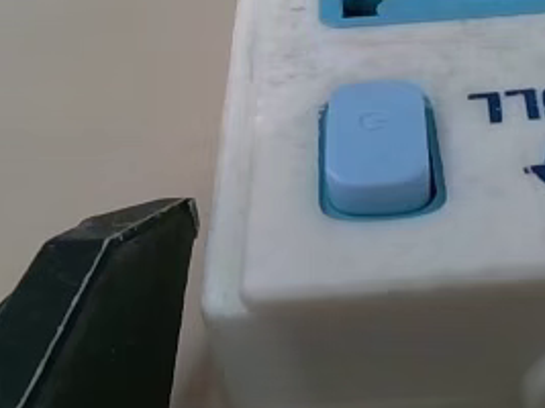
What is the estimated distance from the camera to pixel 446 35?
9.7cm

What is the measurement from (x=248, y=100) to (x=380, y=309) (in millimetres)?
32

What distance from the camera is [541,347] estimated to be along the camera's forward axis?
0.077 meters

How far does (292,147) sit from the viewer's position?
0.286 ft

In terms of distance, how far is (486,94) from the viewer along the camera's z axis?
88mm

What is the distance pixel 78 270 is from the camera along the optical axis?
0.258 ft

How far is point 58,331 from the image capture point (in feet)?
0.228

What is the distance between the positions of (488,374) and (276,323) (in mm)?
22

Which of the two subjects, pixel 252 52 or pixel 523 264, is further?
pixel 252 52

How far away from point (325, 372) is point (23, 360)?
0.093 ft

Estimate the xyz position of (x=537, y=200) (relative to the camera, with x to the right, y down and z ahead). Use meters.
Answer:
(0.026, 0.000, 0.077)

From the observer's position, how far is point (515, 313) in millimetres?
74

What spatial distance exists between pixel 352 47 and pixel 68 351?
5.0 centimetres

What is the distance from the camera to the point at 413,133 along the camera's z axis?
82 millimetres

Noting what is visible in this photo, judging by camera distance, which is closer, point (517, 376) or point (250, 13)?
point (517, 376)

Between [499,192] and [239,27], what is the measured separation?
45mm

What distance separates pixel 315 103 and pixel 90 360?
3.7cm

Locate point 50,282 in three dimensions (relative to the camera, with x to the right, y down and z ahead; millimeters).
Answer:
(-20, 7, 77)

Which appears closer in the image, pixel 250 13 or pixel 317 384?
pixel 317 384

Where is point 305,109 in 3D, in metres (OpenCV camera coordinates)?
(0.004, -0.011, 0.091)

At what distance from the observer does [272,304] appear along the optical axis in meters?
0.075
